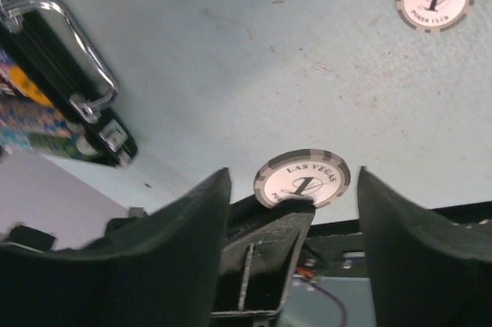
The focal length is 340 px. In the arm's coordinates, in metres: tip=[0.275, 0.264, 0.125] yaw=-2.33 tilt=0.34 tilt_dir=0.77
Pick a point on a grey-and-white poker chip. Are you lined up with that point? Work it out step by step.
Grey-and-white poker chip: pixel (307, 174)
Where the gripper would land: (293, 177)
Error right in the picture ≈ 0.007 m
Error up in the picture ≈ 0.013 m
Picture right, in the arm's axes = (cos(yaw), sin(yaw)) = (cos(-2.33), sin(-2.33)) = (-0.688, -0.725)
Picture up, in the arm's axes = (-sin(yaw), cos(yaw)) = (0.725, -0.688)
Move = error right × picture right + error up × picture up = 0.007 × (-0.688, -0.725) + 0.013 × (0.725, -0.688) = (0.005, -0.014) m
Target = tip + move = (0.275, 0.264) + (0.005, -0.014) = (0.280, 0.250) m
Distance to move = √(0.005² + (-0.014)²) = 0.015 m
Lined up (within 0.02 m)? 0.015 < 0.02, so yes
